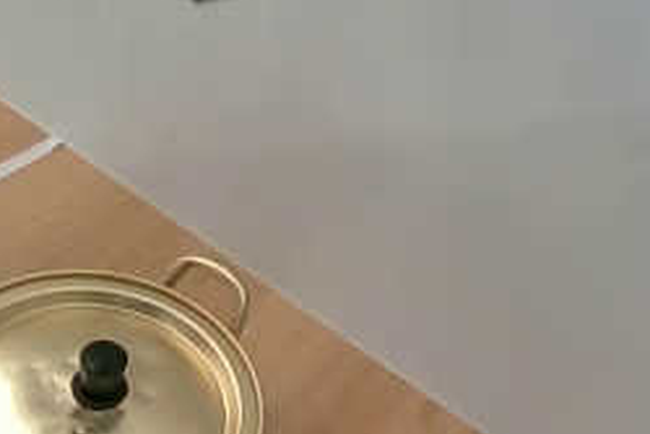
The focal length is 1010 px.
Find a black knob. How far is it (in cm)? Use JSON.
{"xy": [97, 383], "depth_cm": 48.6}
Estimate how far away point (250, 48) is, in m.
0.61
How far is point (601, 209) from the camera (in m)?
0.54
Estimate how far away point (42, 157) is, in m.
0.73
